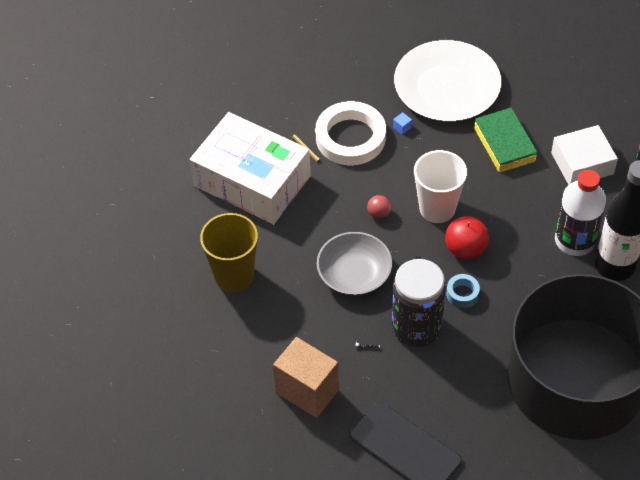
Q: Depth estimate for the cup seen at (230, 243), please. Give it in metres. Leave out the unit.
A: 2.08
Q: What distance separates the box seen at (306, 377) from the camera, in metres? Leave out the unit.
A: 1.91
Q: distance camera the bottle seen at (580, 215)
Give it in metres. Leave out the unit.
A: 2.02
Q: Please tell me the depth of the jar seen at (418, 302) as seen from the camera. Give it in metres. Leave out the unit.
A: 1.92
